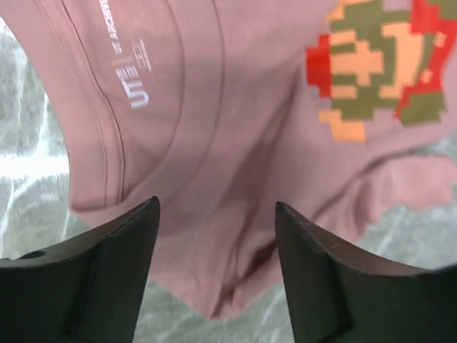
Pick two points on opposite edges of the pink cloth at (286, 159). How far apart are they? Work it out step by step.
Physical span ~ 24.6 cm
Edge pixels: (69, 159), (448, 159)
Span in the image = 448 - 69 = 379 px
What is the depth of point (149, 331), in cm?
20.9
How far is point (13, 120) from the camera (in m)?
0.14
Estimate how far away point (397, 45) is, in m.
0.16
